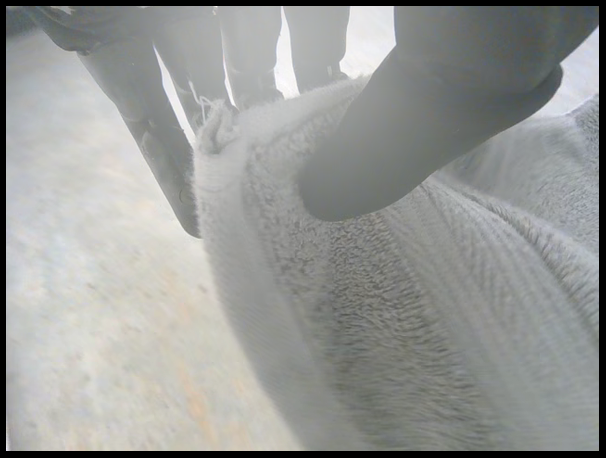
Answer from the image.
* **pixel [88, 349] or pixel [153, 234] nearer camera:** pixel [88, 349]
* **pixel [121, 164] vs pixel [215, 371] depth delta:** 23.6 centimeters
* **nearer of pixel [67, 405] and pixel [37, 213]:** pixel [67, 405]
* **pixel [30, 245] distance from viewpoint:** 63.2 centimeters
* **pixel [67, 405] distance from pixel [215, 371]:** 20.2 centimeters
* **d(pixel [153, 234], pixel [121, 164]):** 20.5 centimeters
